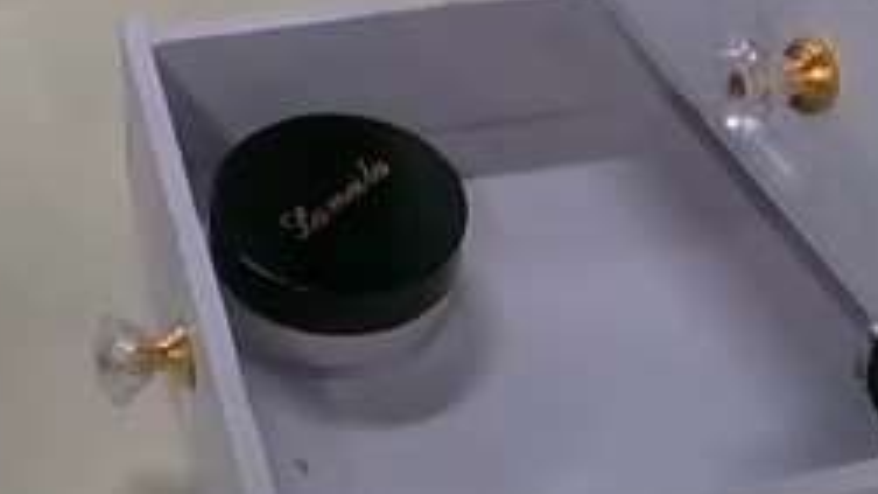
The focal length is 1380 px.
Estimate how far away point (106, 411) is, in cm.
29.3
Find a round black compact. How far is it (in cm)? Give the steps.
Position in the image: (337, 211)
Edges: (339, 117), (339, 369)
Apparent span = 369 - 117 = 252 px
Actual span ~ 5.4 cm
Distance from the camera = focal length * actual span / apparent span = 1380 * 5.4 / 252 = 29.6 cm
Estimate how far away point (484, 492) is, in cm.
27.8
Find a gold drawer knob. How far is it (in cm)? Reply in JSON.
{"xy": [127, 352], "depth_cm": 26.5}
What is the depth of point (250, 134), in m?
0.32
